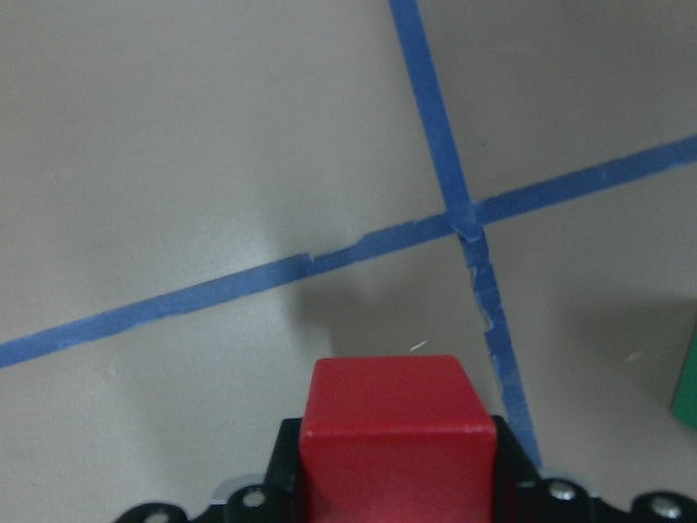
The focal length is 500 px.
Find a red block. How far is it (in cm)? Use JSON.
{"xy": [398, 433], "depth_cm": 12.7}
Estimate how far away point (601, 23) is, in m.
0.19
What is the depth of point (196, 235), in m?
0.20
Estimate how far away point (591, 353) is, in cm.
20.7
